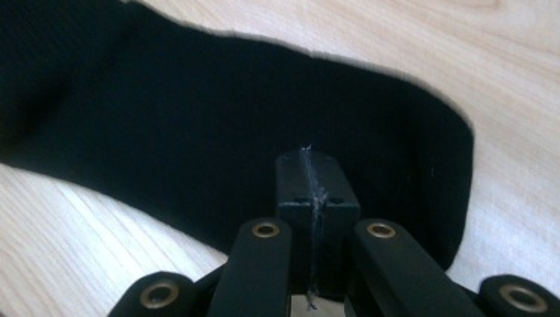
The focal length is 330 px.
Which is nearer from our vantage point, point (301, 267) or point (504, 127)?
point (301, 267)

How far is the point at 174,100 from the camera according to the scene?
11.5 centimetres

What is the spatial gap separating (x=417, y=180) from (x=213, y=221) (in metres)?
0.059

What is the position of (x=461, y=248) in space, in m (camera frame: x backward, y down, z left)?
(-0.103, 0.028, -0.057)

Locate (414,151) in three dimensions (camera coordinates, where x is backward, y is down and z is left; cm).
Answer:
(-9.6, -0.2, -3.9)

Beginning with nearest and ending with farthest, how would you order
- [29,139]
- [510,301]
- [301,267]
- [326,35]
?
[510,301] < [301,267] < [29,139] < [326,35]

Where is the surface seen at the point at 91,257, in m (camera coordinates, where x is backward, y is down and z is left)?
(-0.114, 0.035, 0.068)

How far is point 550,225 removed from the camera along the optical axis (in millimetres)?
105

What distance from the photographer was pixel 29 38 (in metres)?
0.138

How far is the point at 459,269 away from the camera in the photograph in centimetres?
10.2

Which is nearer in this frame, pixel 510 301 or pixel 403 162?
pixel 510 301

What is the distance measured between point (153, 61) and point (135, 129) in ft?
0.106

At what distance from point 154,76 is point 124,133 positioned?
1.04 inches

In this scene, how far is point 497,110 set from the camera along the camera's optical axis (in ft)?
0.394

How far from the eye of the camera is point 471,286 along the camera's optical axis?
101 mm

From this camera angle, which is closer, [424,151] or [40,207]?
[424,151]

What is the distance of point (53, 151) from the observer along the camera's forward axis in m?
0.111

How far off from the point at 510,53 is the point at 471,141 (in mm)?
42

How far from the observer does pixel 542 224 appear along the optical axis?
0.106 metres

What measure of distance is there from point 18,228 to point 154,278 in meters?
0.097

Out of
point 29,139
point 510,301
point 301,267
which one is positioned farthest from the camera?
point 29,139

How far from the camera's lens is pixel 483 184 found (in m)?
0.111

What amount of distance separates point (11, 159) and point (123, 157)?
0.172 ft
